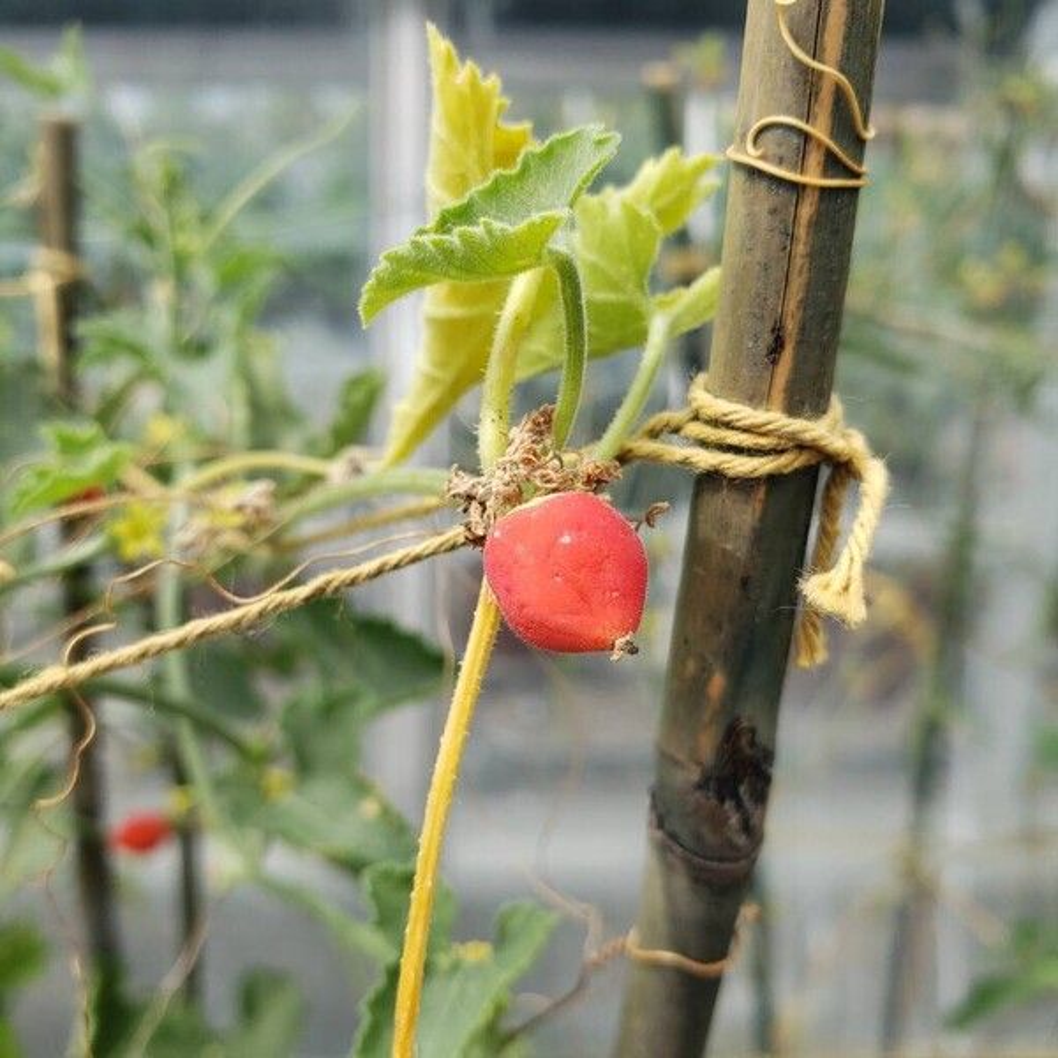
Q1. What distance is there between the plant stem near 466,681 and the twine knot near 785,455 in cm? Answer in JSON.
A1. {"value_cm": 5.8}

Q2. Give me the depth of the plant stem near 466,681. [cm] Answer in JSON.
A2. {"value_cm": 27.7}

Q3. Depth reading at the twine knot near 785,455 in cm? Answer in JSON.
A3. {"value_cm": 28.7}

